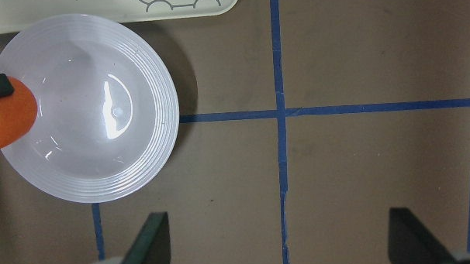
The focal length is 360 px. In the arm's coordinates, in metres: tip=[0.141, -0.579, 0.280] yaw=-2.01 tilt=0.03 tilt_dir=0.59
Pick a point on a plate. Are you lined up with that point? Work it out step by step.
Plate: pixel (101, 134)
Going straight down, the gripper lands at: (266, 113)
Gap right in the image ≈ -0.205 m
Gap up in the image ≈ -0.022 m
Image right, in the arm's axes = (cos(yaw), sin(yaw)) = (cos(-2.01), sin(-2.01)) = (-0.425, -0.905)
Image up, in the arm's axes = (-sin(yaw), cos(yaw)) = (0.905, -0.425)
Move = gap right · image right + gap up · image up = -0.205 · (-0.425, -0.905) + (-0.022) · (0.905, -0.425) = (0.067, 0.195) m
Target = tip + move = (0.141, -0.579) + (0.067, 0.195) = (0.208, -0.384) m
Distance to move = √(0.067² + 0.195²) = 0.206 m
Lined up (within 0.02 m)? 0.206 ≥ 0.02, so no
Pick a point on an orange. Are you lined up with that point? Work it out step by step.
Orange: pixel (15, 112)
Going straight down, the gripper lands at: (266, 113)
Gap right in the image ≈ -0.251 m
Gap up in the image ≈ 0.020 m
Image right, in the arm's axes = (cos(yaw), sin(yaw)) = (cos(-2.01), sin(-2.01)) = (-0.425, -0.905)
Image up, in the arm's axes = (-sin(yaw), cos(yaw)) = (0.905, -0.425)
Move = gap right · image right + gap up · image up = -0.251 · (-0.425, -0.905) + 0.020 · (0.905, -0.425) = (0.125, 0.219) m
Target = tip + move = (0.141, -0.579) + (0.125, 0.219) = (0.266, -0.360) m
Distance to move = √(0.125² + 0.219²) = 0.252 m
Lined up (within 0.02 m)? 0.252 ≥ 0.02, so no
